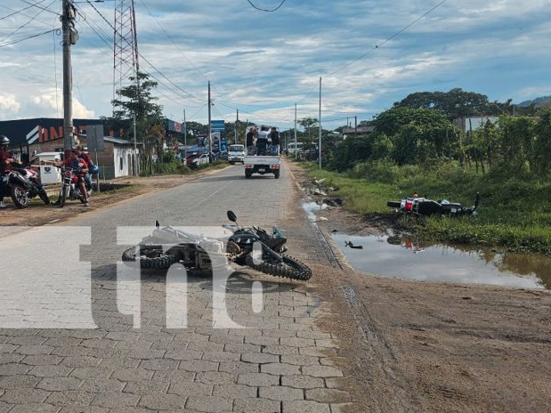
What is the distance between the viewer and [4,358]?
4.12 meters

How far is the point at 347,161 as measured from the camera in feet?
144

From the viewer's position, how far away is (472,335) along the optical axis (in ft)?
16.0

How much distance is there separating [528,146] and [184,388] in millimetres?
15975

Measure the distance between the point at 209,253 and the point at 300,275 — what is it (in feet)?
3.58

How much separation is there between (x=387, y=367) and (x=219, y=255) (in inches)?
109

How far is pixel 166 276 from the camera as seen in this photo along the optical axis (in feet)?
21.9

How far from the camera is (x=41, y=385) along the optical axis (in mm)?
3660

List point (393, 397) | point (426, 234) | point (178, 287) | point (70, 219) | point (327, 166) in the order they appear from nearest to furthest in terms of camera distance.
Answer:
point (393, 397), point (178, 287), point (426, 234), point (70, 219), point (327, 166)

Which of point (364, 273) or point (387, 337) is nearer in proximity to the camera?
point (387, 337)

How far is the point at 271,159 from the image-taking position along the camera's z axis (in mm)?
32097

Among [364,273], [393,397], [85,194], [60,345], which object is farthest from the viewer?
[85,194]

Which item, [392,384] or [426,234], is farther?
[426,234]

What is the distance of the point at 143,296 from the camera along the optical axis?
582 centimetres

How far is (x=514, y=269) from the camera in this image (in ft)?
27.3

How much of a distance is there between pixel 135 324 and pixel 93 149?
608 inches

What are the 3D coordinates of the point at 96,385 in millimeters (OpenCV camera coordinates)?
(-1207, 1210, 3677)

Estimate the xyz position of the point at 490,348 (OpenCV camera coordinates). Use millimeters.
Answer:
(1757, 1163, 4536)

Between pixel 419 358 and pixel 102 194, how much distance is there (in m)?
18.0

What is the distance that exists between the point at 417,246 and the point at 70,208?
32.1 feet

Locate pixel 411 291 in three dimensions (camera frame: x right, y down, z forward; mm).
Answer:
(1607, 1004, 6517)

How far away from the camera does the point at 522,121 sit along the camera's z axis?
17.8 m

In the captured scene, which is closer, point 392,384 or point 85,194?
point 392,384
